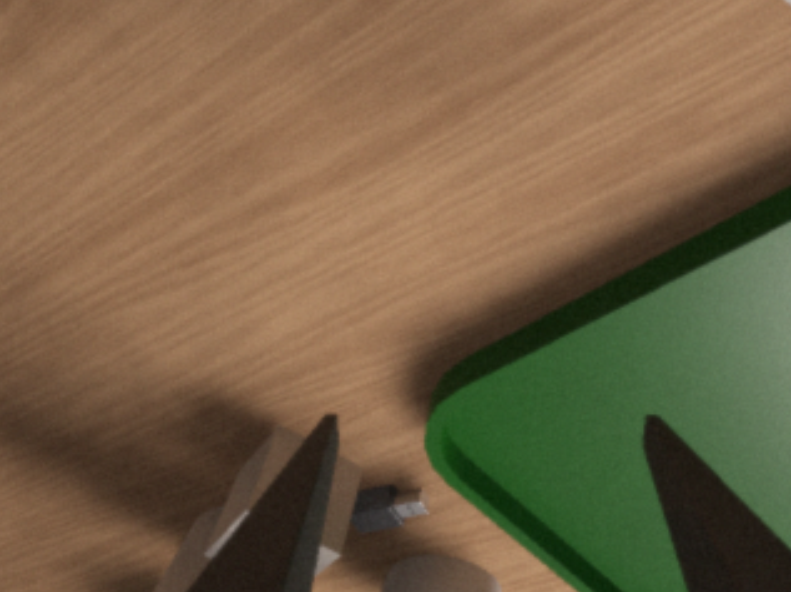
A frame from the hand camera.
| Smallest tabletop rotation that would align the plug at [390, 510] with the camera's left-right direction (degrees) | 28 |
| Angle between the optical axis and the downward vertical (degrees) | 41 |
